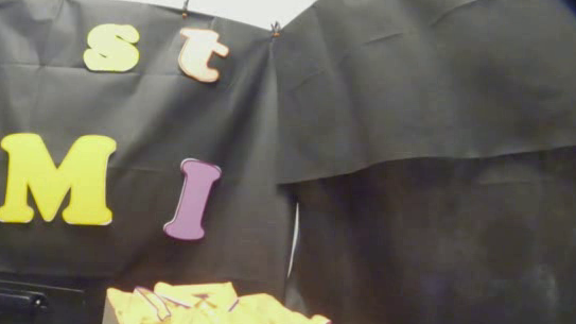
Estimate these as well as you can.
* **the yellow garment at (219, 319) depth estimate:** 20in
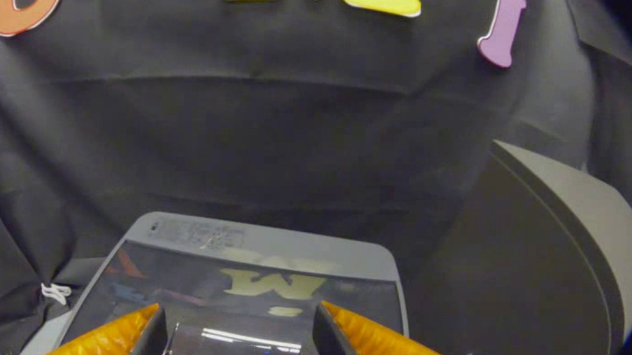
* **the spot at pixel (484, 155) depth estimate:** 15in
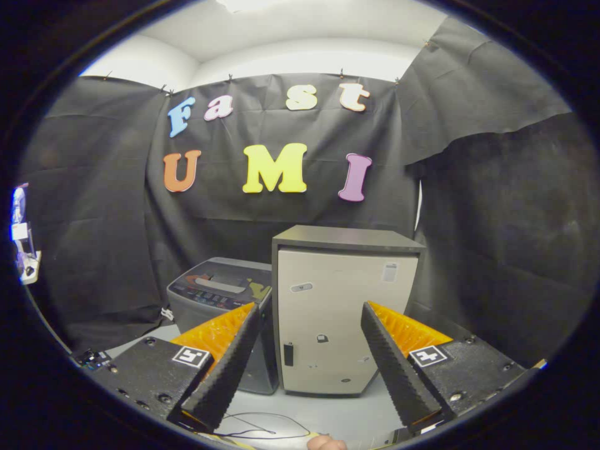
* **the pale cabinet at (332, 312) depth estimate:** 7in
